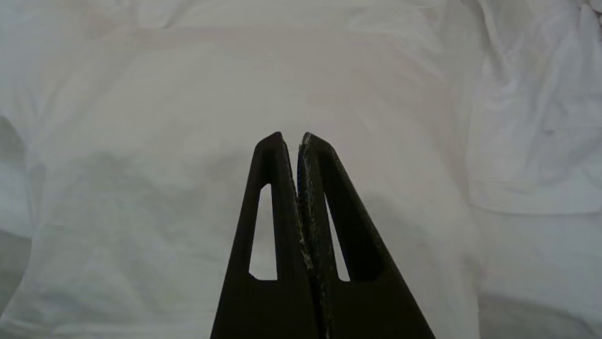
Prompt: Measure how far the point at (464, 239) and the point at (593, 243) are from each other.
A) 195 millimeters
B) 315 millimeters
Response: A)

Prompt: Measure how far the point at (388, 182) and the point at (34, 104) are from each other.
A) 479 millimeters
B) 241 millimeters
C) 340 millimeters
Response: C)

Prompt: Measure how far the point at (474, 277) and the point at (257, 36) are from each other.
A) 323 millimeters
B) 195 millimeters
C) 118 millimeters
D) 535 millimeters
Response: A)

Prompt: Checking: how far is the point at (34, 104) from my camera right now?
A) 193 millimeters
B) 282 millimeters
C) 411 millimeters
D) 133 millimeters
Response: C)

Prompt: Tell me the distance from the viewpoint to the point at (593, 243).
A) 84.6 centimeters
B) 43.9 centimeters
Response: B)

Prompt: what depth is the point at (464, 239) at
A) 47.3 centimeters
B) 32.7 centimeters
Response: B)

